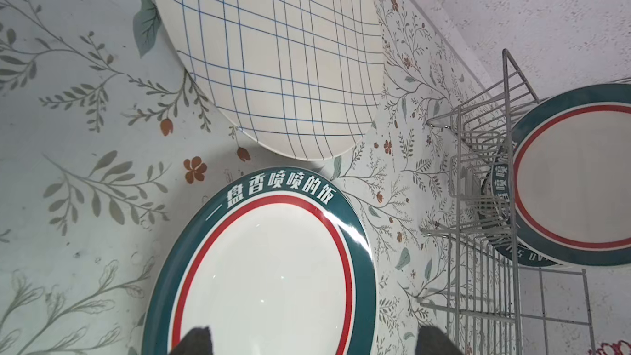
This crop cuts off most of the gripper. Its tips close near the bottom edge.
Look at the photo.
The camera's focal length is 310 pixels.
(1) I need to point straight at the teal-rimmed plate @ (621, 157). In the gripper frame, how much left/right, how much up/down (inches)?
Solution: Move the gripper 12.7 inches to the right and 2.0 inches down.
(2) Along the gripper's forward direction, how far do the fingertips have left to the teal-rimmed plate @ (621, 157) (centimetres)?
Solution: Approx. 23.5 centimetres.
